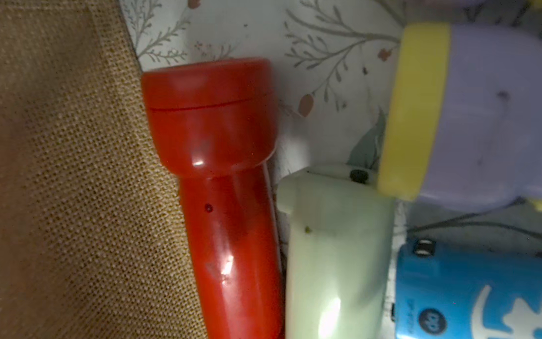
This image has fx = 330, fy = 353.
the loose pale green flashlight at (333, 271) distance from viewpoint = 10.7 cm
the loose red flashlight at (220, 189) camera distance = 11.4 cm
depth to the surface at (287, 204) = 11.5 cm
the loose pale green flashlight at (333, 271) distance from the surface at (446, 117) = 5.8 cm
